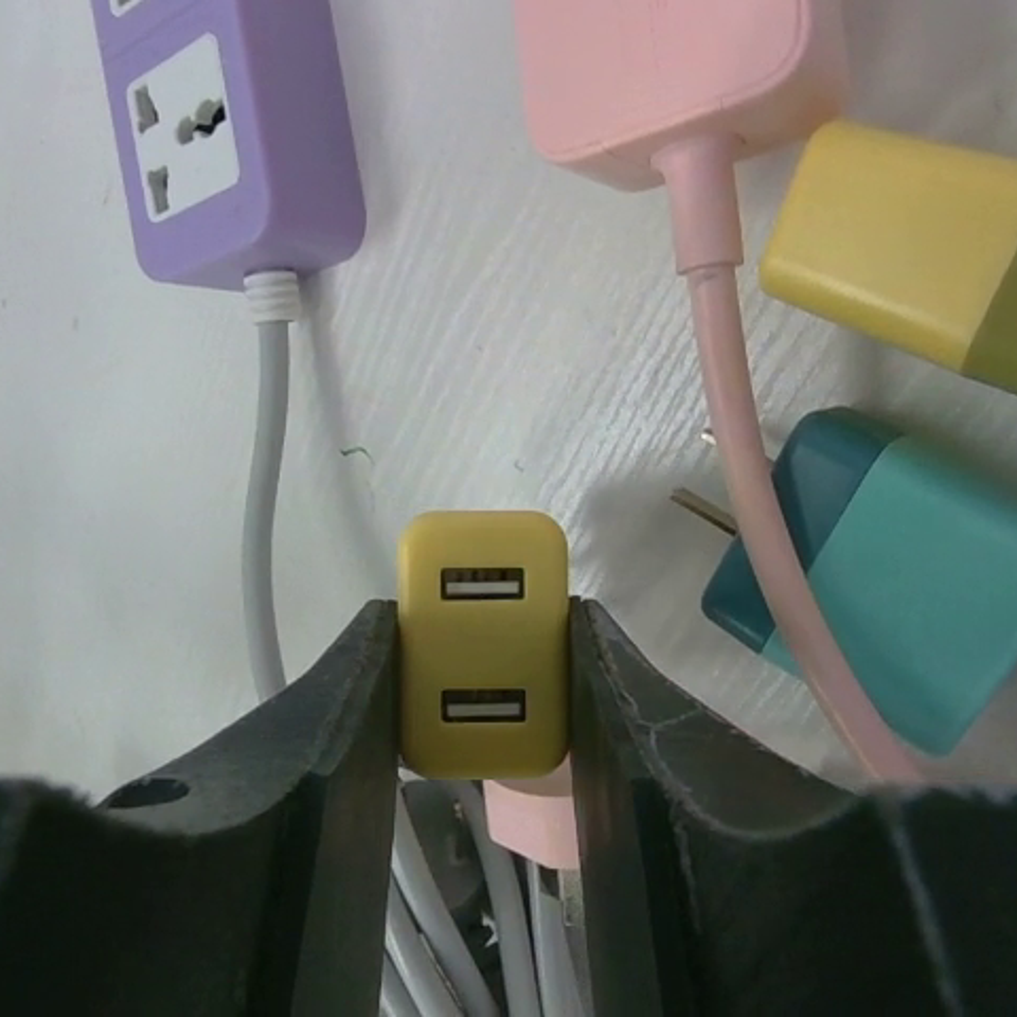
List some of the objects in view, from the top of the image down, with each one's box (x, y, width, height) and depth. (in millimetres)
purple power strip: [91, 0, 276, 290]; 200 mm
pink plug adapter: [515, 0, 405, 780]; 126 mm

